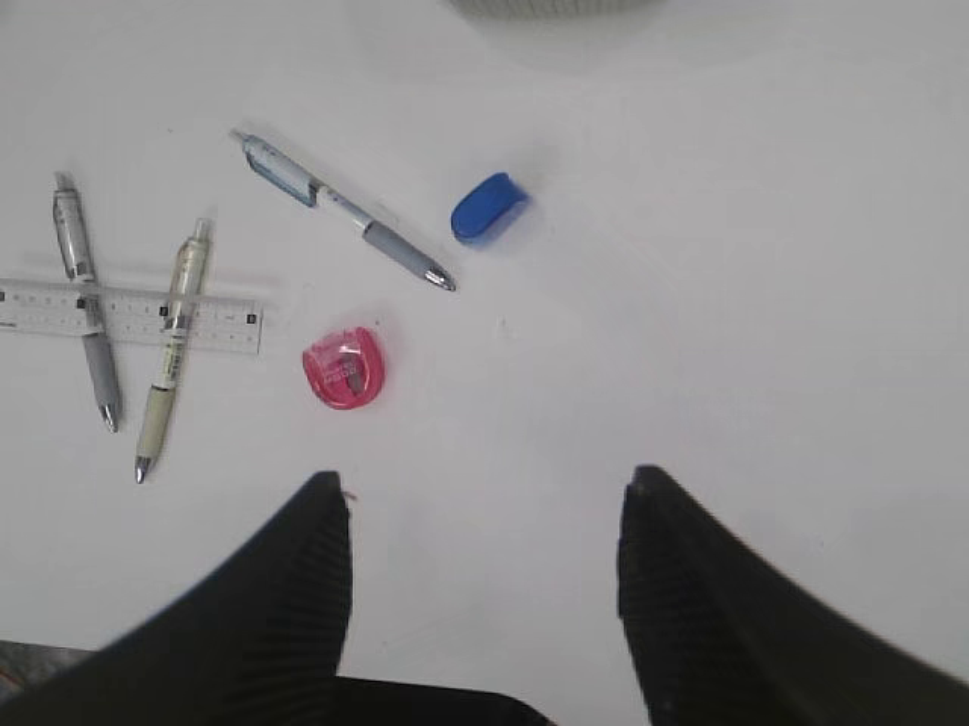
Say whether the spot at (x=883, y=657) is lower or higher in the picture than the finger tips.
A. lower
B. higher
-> A
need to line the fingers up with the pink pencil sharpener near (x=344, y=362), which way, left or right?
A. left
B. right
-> A
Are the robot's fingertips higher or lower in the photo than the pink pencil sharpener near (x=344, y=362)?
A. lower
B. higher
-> A
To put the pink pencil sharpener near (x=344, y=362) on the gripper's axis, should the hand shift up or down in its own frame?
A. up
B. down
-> B
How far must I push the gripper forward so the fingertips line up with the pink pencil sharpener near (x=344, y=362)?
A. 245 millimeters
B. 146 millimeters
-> A
